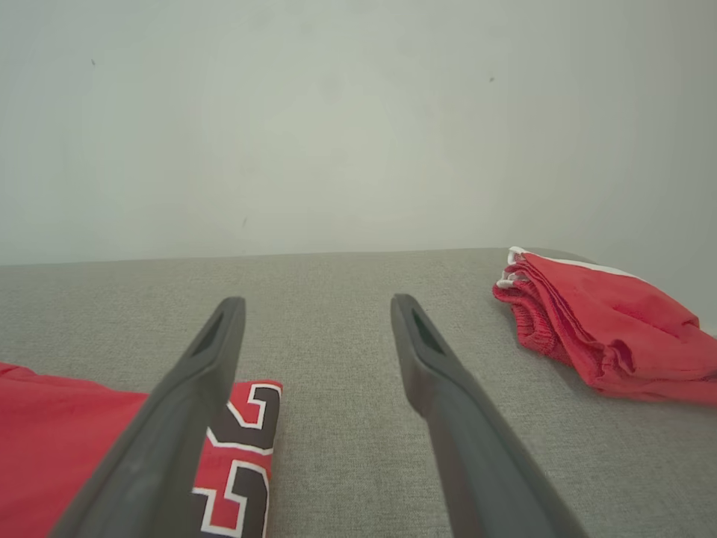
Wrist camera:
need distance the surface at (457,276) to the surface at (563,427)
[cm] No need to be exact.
Close to 21 cm.
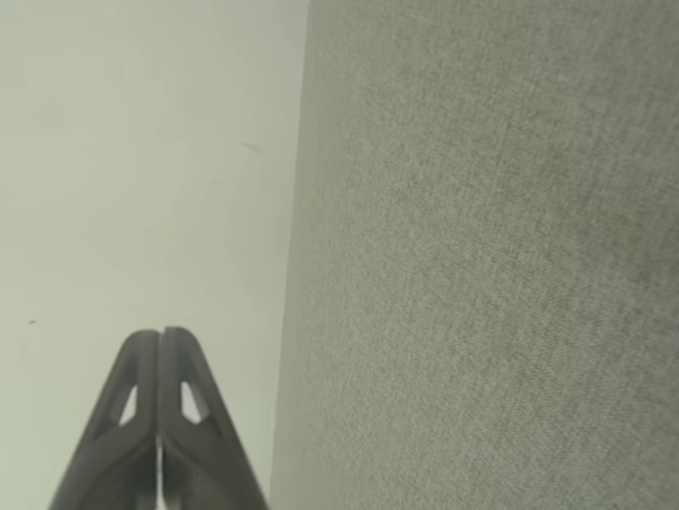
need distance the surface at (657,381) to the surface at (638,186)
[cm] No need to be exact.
Close to 5 cm.
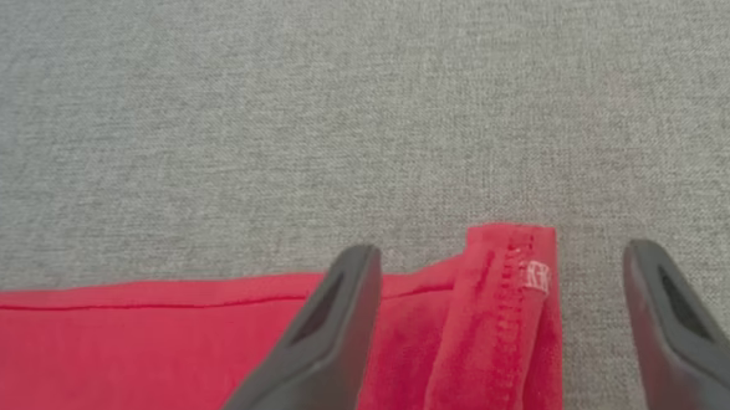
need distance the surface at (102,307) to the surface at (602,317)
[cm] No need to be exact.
Close to 12 cm.
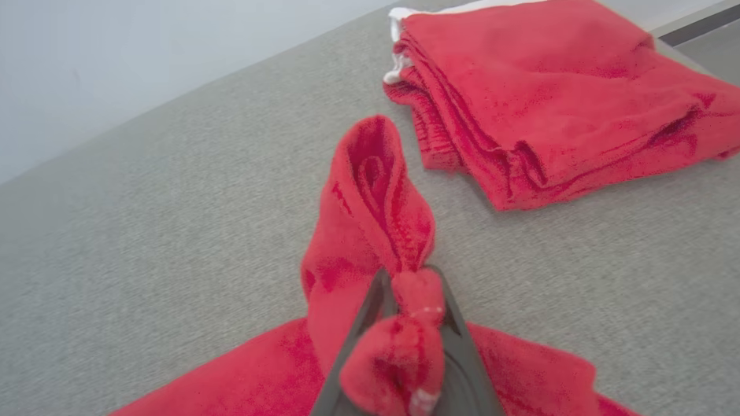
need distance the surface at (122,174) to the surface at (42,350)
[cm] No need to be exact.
Close to 14 cm.
